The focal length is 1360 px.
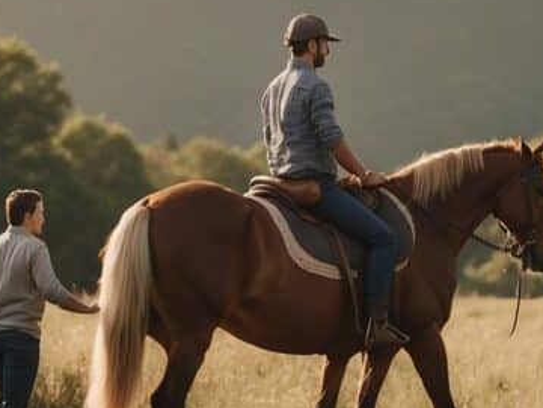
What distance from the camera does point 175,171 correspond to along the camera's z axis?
7941cm

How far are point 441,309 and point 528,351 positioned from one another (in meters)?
7.89

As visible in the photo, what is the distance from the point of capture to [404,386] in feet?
45.1

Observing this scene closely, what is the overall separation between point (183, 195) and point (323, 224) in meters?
1.03

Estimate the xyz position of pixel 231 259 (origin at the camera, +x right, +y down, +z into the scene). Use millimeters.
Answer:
(-253, 353, 8778)

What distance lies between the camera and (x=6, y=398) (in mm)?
9335

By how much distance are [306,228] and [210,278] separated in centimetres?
84

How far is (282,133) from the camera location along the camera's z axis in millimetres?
9166

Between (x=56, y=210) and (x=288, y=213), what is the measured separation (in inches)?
1727

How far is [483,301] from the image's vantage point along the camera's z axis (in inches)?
1337

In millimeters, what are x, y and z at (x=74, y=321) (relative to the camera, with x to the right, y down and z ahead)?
(-2944, 1754, 20745)

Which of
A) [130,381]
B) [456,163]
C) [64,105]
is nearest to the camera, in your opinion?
[130,381]

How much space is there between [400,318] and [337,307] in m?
0.53

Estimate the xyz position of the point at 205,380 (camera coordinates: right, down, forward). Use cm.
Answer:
(-66, 178, 1393)

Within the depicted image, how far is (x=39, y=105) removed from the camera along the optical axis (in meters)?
53.9

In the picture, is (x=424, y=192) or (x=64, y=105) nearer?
(x=424, y=192)

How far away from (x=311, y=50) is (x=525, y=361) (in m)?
7.76

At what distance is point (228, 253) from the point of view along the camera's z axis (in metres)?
8.76

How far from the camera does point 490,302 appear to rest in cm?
3307

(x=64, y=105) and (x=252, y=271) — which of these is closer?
(x=252, y=271)

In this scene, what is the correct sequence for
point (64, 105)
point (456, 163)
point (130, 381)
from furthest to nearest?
point (64, 105) > point (456, 163) > point (130, 381)

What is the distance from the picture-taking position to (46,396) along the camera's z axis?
39.7 ft
